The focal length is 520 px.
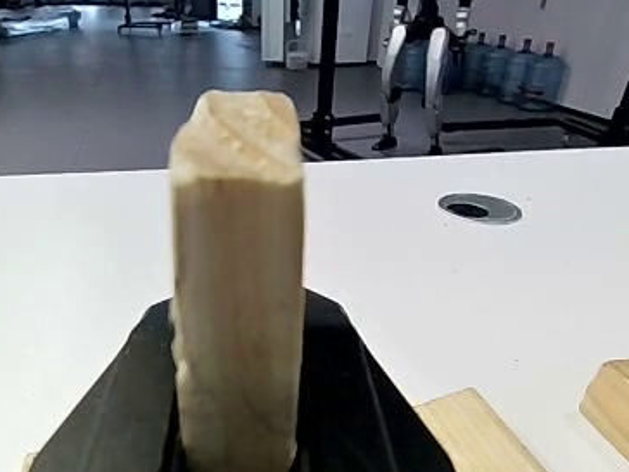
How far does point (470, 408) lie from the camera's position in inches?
6.74

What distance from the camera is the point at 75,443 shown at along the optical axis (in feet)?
0.182

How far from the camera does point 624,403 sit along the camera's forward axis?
189 millimetres

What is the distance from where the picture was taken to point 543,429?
196mm

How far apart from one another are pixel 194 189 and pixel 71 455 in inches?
1.27

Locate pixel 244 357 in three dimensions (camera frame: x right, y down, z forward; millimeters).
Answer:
(-7, 13, 55)

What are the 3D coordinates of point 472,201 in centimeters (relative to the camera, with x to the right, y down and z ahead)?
(10.3, -2.2, 36.3)

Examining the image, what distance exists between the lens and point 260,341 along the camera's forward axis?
0.055 meters

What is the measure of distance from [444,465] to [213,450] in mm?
26

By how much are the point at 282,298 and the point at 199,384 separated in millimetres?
13

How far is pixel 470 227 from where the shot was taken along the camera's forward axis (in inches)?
13.01

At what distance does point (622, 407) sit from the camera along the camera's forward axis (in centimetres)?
19.0

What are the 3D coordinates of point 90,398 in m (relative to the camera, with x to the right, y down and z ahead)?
(-0.027, 0.020, 0.061)

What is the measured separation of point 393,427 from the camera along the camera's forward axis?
0.061 metres

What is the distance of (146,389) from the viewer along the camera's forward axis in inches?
2.44
